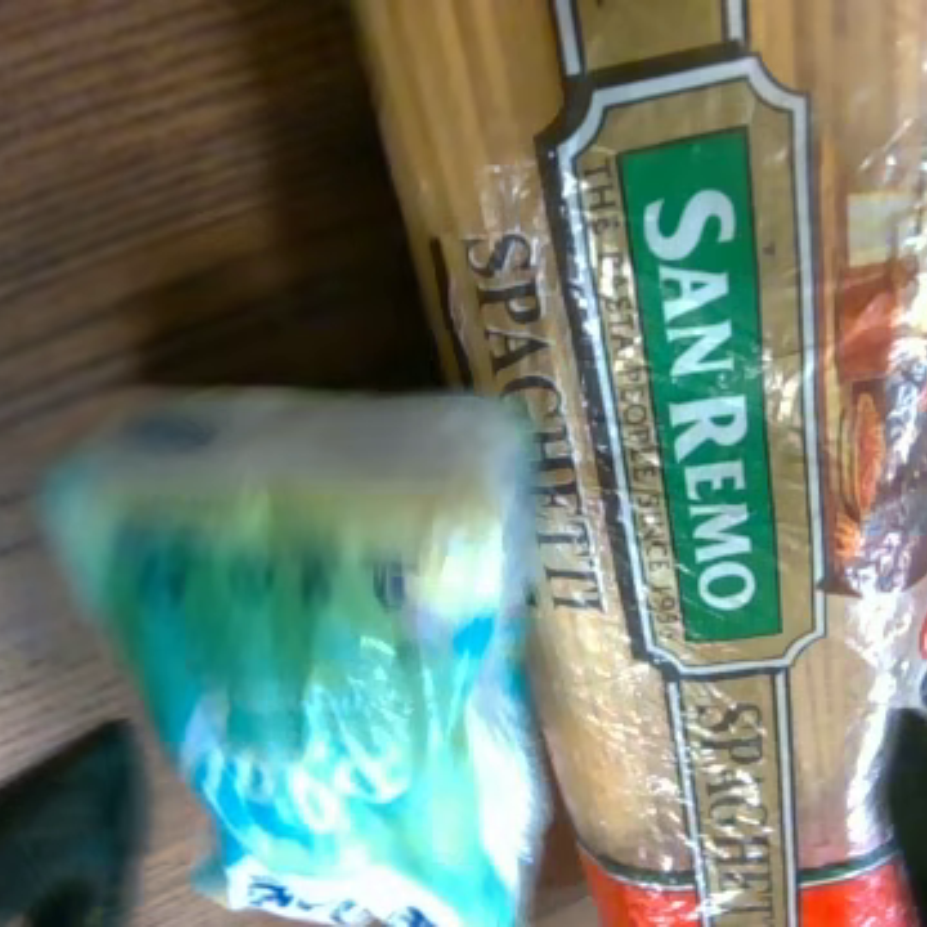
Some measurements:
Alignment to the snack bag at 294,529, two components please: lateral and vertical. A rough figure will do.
Left 23 millimeters, then up 27 millimeters.
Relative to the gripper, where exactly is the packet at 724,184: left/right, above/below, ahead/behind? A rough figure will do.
Right 21 millimeters, then up 61 millimeters, then forward 16 millimeters.
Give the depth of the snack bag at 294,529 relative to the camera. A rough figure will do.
90 millimeters.
